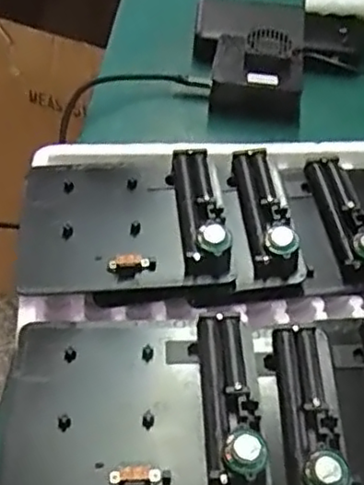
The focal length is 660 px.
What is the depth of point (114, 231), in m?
0.413
